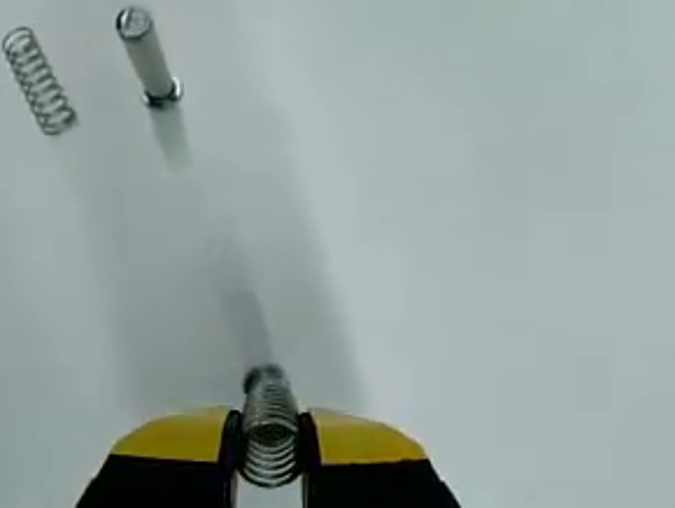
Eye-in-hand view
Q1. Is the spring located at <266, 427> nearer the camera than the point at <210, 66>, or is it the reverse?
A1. spring located at <266, 427>

